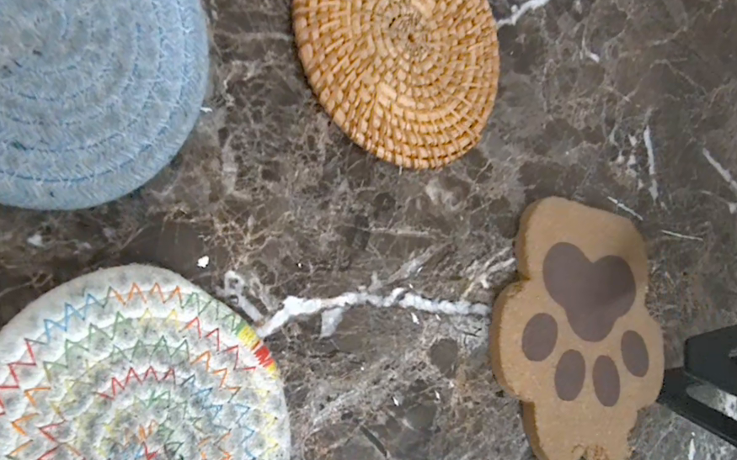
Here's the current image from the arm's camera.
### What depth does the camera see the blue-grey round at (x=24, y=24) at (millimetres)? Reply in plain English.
Relative to the camera, the blue-grey round at (x=24, y=24) sits at a depth of 166 millimeters.

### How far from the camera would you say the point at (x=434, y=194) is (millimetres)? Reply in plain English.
The depth of the point at (x=434, y=194) is 258 millimeters.

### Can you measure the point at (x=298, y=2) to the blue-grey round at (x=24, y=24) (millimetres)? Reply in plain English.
From the point at (x=298, y=2) to the blue-grey round at (x=24, y=24) it is 101 millimeters.

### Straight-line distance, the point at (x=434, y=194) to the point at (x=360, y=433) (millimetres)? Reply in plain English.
The 3D distance between the point at (x=434, y=194) and the point at (x=360, y=433) comes to 102 millimeters.

